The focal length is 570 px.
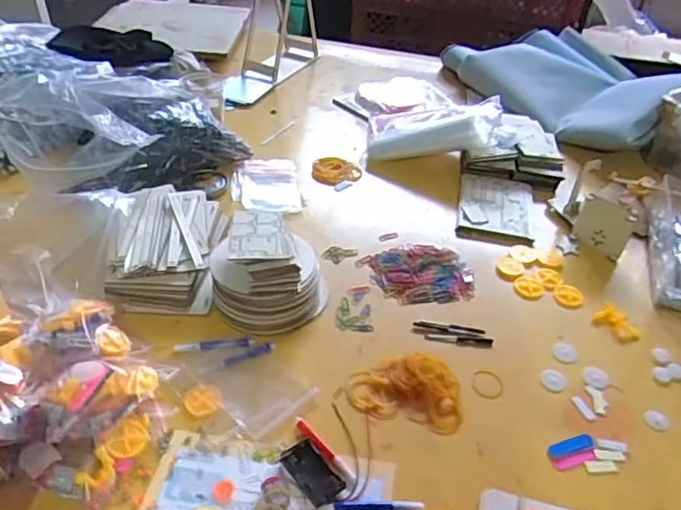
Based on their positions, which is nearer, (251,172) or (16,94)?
(16,94)

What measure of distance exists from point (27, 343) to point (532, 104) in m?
0.955

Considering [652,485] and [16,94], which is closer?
[652,485]

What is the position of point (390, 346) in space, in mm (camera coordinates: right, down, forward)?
(57, 102, 633)

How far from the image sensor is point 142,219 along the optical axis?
0.720 metres

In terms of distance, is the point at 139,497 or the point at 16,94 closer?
the point at 139,497

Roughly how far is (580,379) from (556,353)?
1.62 inches

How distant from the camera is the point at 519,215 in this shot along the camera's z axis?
84.3 centimetres

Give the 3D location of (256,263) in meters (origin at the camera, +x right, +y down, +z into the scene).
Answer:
(-0.091, 0.010, 0.623)

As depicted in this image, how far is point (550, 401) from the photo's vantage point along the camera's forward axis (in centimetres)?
58.8

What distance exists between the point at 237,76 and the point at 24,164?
54.7 centimetres

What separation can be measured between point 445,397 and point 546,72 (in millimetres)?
894

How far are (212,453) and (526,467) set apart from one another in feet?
0.964

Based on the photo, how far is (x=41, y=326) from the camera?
0.581m

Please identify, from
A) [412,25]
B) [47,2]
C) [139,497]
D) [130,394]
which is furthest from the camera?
[47,2]

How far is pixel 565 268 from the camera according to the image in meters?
0.779

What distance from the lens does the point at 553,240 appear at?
82.3cm

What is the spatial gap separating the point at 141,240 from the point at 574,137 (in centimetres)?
79.6

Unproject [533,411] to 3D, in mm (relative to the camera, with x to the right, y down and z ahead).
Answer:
(199, 161, 579)

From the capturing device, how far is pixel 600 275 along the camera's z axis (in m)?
0.770

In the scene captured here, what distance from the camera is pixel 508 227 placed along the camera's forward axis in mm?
817

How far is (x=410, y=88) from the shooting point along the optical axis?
113.1 cm

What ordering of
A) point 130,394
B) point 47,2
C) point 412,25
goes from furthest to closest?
point 47,2 > point 412,25 > point 130,394
